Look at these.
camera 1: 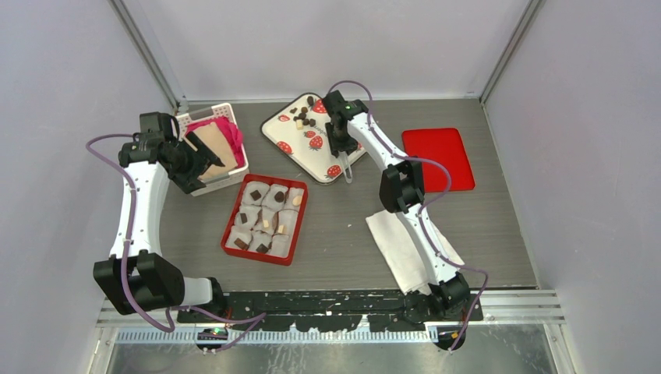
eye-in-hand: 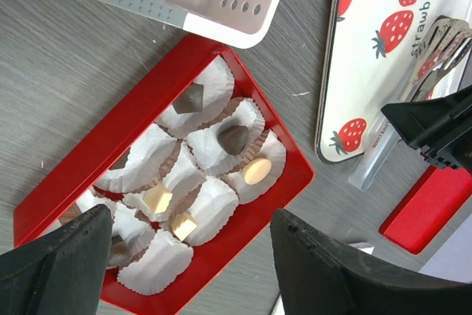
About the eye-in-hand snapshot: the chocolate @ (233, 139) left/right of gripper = right
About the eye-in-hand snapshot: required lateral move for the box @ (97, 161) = left
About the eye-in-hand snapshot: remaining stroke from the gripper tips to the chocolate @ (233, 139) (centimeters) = 18
